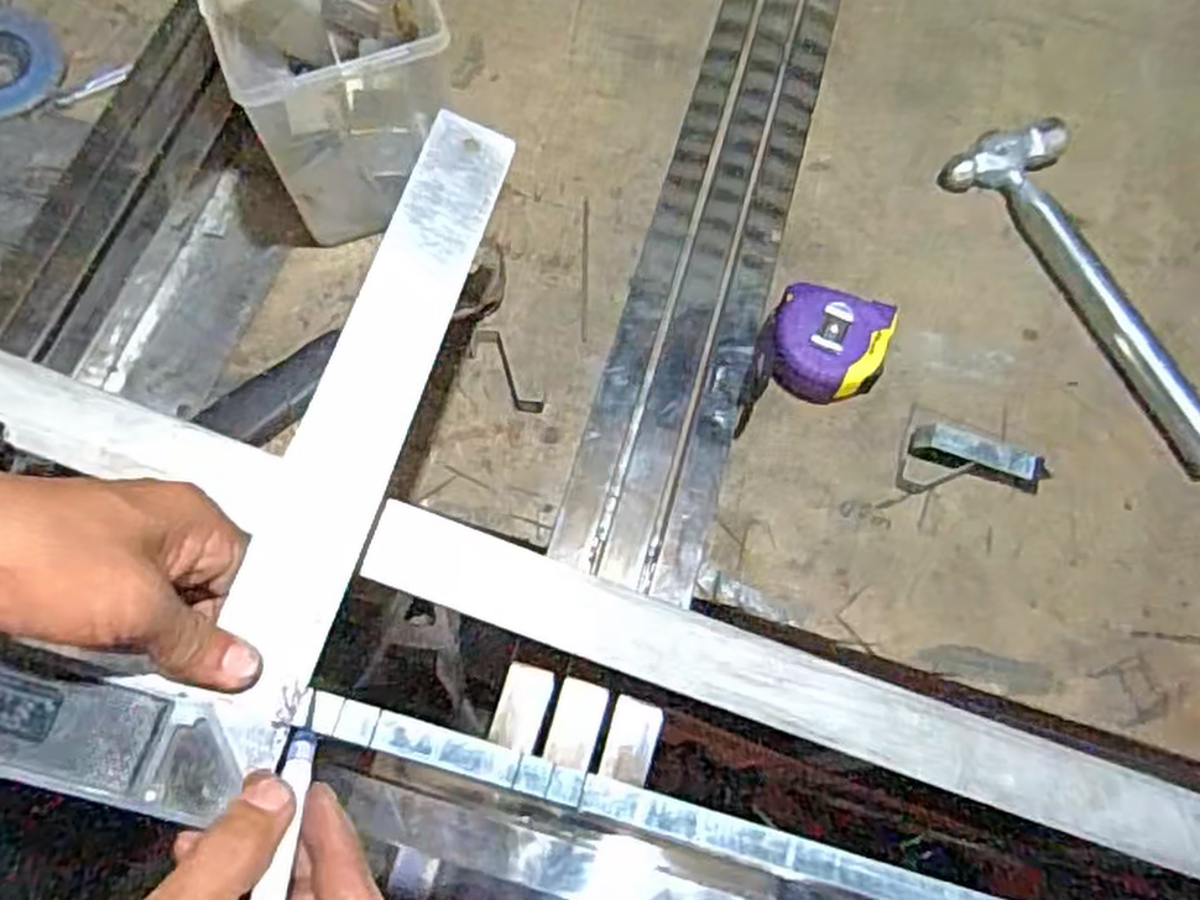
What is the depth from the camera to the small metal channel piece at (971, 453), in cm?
53.9
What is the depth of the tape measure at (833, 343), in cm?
56.2
